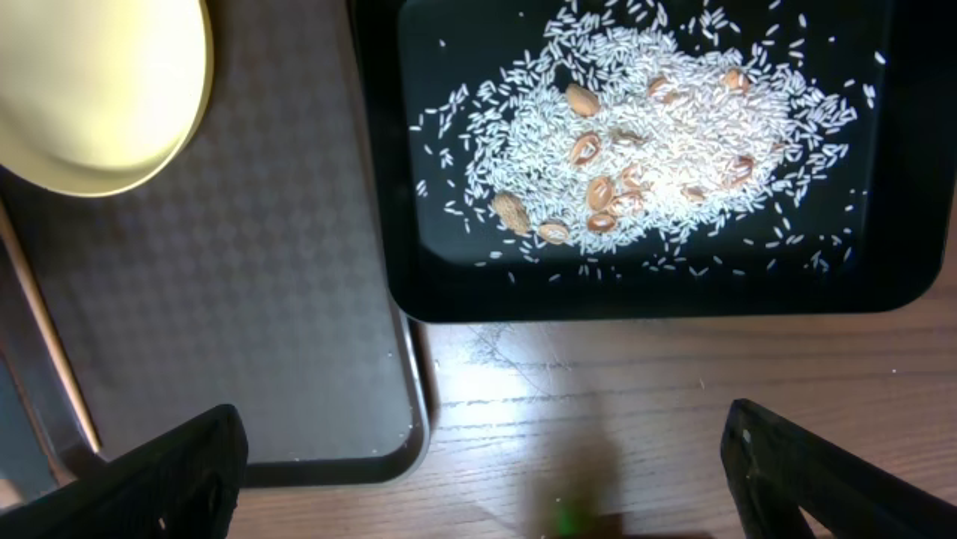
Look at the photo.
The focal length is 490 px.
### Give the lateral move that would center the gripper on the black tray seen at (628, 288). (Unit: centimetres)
9.0 cm to the right, more or less.

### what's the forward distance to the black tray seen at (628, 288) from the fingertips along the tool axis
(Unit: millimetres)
185 mm ahead.

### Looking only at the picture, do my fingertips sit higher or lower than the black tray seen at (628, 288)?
In the picture, the fingertips appear lower than the black tray seen at (628, 288).

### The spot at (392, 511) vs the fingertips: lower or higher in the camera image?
In the camera image, the spot at (392, 511) appears lower than the fingertips.

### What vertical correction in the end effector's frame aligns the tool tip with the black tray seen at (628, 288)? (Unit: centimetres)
The gripper should go 5.9 cm down.

